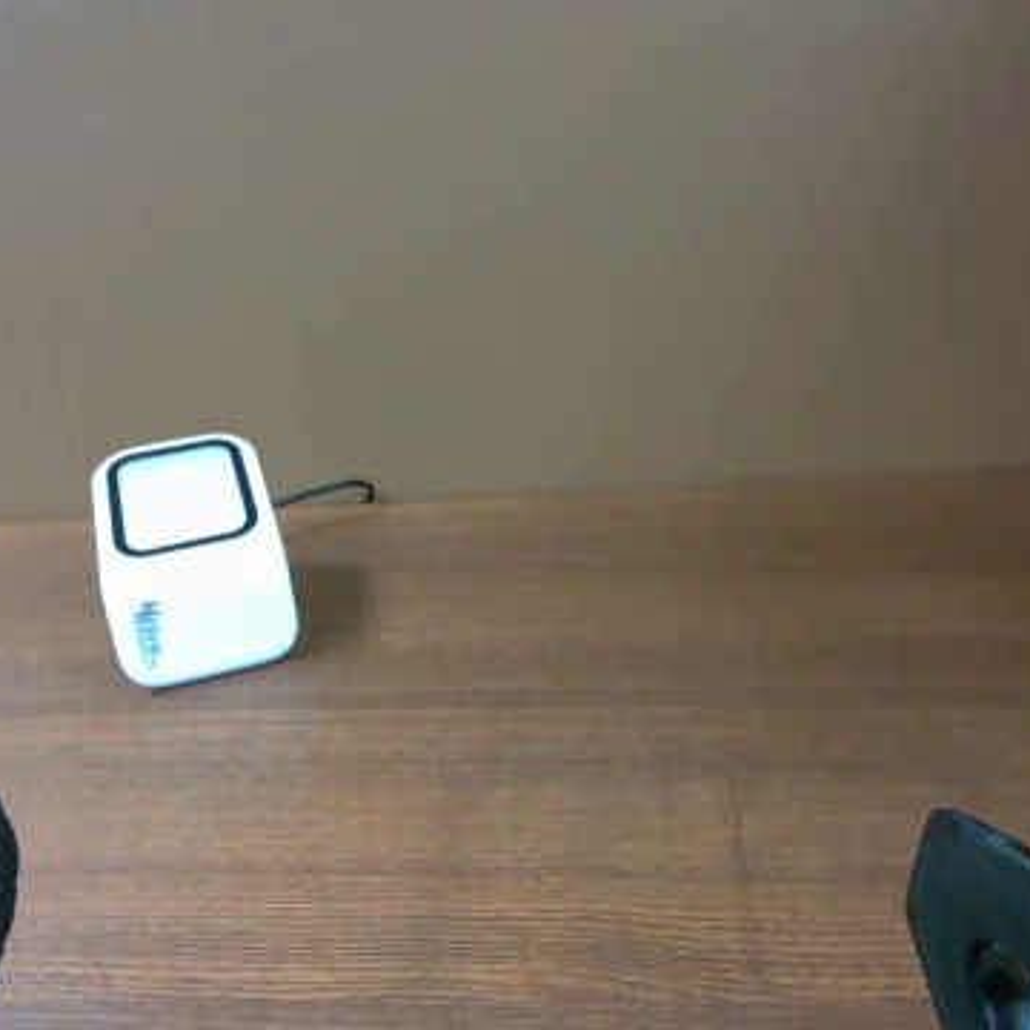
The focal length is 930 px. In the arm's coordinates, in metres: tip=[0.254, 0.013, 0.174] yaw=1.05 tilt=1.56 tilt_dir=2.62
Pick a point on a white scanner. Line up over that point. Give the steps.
White scanner: at (195, 582)
Where the gripper would land: below the image
Error right in the image ≈ -0.143 m
Error up in the image ≈ 0.320 m
Image right, in the arm's axes = (cos(yaw), sin(yaw)) = (cos(1.05), sin(1.05)) = (0.498, 0.867)
Image up, in the arm's axes = (-sin(yaw), cos(yaw)) = (-0.867, 0.498)
Move = error right × image right + error up × image up = -0.143 × (0.498, 0.867) + 0.320 × (-0.867, 0.498) = (-0.349, 0.035) m
Target = tip + move = (0.254, 0.013) + (-0.349, 0.035) = (-0.095, 0.048) m
Distance to move = √((-0.349)² + 0.035²) = 0.351 m
Lined up before moving (within 0.02 m)? 0.351 ≥ 0.02, so no
